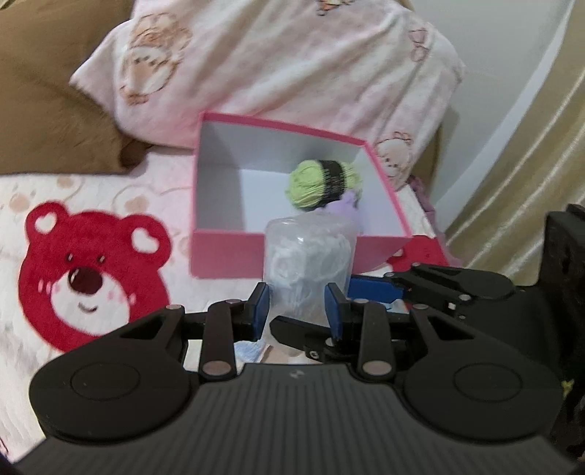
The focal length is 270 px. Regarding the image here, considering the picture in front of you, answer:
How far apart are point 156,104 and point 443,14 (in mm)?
698

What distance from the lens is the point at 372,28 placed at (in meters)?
0.35

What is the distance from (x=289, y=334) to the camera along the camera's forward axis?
14.1 centimetres

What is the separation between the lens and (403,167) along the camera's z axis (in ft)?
1.73

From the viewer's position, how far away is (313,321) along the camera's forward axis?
15.7 centimetres

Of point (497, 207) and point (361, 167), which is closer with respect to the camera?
point (361, 167)

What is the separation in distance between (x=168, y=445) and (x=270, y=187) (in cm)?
43.4

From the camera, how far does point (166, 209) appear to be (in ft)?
1.19

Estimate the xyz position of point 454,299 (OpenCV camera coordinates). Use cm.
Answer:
(9.5, 4.3, 14.1)

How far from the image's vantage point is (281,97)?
397 millimetres

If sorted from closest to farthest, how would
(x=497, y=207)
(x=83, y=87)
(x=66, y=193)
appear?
(x=83, y=87) < (x=66, y=193) < (x=497, y=207)

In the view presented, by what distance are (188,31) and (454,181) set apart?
1046mm

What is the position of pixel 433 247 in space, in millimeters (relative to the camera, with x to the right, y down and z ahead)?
(286, 40, 519)

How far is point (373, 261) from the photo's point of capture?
386mm

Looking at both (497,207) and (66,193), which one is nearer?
(66,193)

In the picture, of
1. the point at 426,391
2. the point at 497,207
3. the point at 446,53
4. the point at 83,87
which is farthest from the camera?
the point at 497,207

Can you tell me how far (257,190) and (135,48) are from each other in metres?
0.30

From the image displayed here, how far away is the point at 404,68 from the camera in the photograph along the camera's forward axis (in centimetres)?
40.3

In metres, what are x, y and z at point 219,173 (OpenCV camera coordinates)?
(-0.127, -0.090, 0.432)

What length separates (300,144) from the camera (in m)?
0.43

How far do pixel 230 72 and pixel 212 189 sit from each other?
0.18 m

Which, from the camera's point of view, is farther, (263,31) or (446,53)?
(446,53)

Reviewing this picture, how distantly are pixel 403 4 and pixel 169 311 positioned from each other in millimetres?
619
